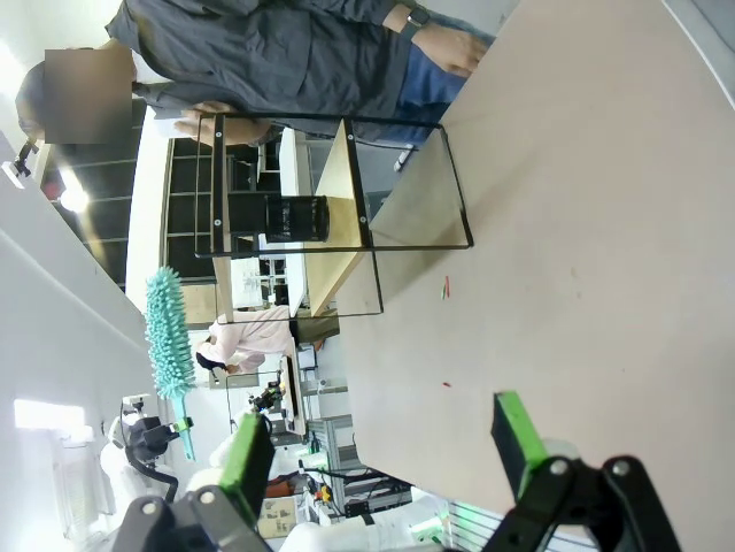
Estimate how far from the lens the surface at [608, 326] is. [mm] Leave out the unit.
339
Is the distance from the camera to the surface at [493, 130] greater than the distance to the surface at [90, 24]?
nope
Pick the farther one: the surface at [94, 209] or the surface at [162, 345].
surface at [94, 209]
